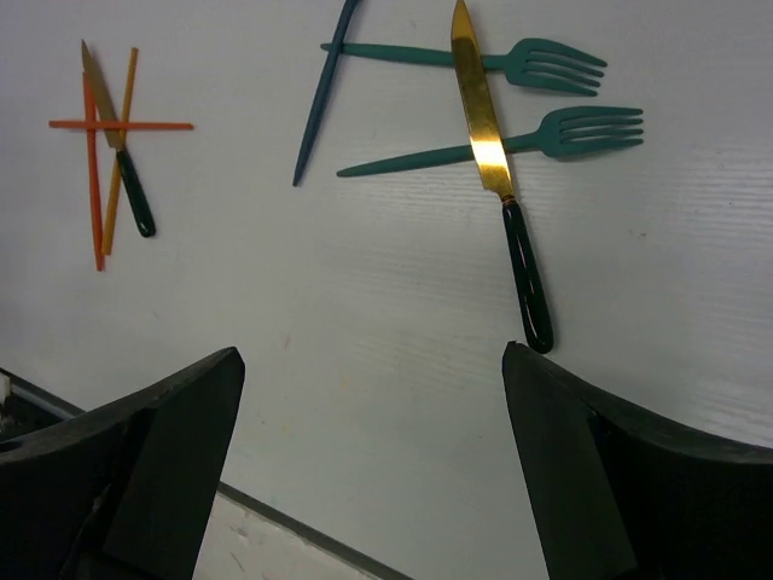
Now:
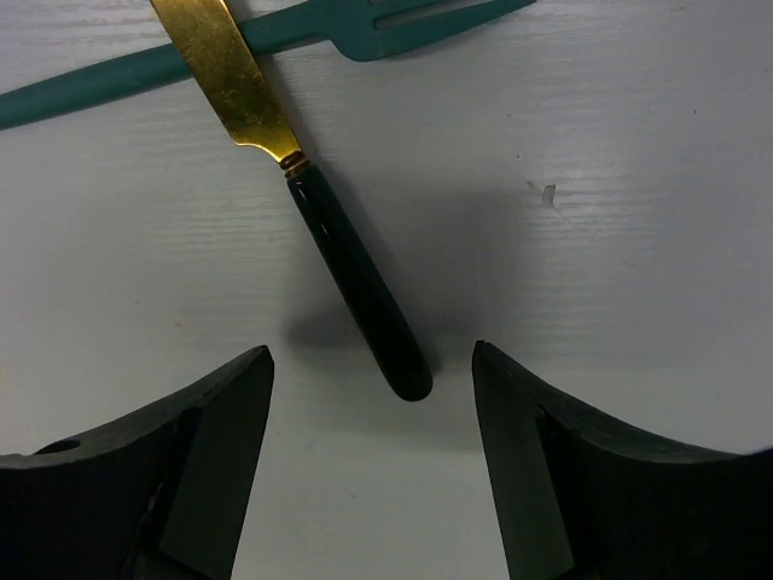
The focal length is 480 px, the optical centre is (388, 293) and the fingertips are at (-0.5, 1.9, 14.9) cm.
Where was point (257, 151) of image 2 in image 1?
[493, 197]
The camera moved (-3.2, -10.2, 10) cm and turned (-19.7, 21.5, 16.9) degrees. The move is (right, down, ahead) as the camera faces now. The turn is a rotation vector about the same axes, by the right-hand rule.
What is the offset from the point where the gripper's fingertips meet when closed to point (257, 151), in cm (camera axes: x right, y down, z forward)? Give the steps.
Same point in image 1: (493, 197)
Lens distortion: small
Without the rotation = (493, 197) rotated by (19.7, -21.5, -16.9) degrees = (248, 2)
Parallax in y = 2 - 151 = -149 px
Pixels from centre = 2 - 293 = -291 px
Depth = (focal length · move down - pixels from centre · move ahead) / parallax = (480 · (-10.2) - (-291) · 10) / (-149) = (-4896 - (-2910)) / (-149) = -1986 / (-149) = 13.3 cm
Right of the camera = (x - centre x) · depth / focal length = (257 - 388) · 13.3 / 480 = -3.6 cm
Down from the camera = (y - centre y) · depth / focal length = (151 - 293) · 13.3 / 480 = -3.9 cm
Offset = (right, down, depth) - fingertips = (-3.6, -3.9, 13.3) - (-0.5, 1.9, 14.9) = (-3.1, -5.8, -1.6) cm
Would closing now pinch that exact spot? no
